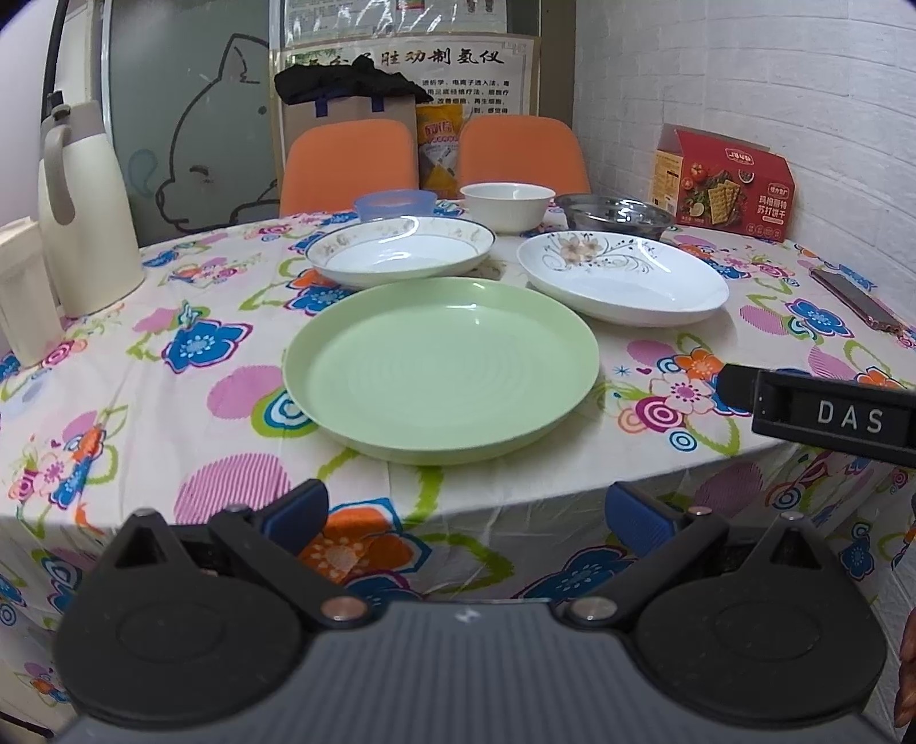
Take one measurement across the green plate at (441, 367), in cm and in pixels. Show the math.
True size ≈ 17.1 cm
Edges: (282, 371), (598, 371)
Size in pixels = 598 - 282 = 316 px
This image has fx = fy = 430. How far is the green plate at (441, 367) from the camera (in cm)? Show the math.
Depth = focal length · true size / size in pixels = 430 · 17.1 / 316 = 23.3 cm
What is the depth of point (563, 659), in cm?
4.8
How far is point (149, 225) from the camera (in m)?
1.30
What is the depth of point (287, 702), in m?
0.04
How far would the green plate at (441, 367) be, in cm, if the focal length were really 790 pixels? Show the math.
Depth = focal length · true size / size in pixels = 790 · 17.1 / 316 = 42.8 cm
